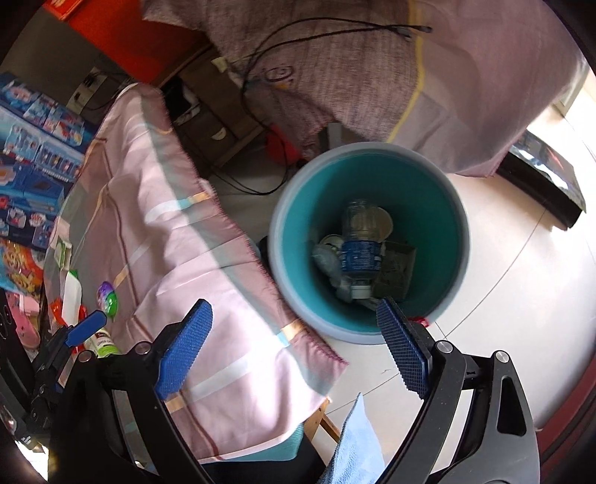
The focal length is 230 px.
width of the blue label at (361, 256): 6.1 cm.
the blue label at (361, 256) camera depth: 33.6 cm.
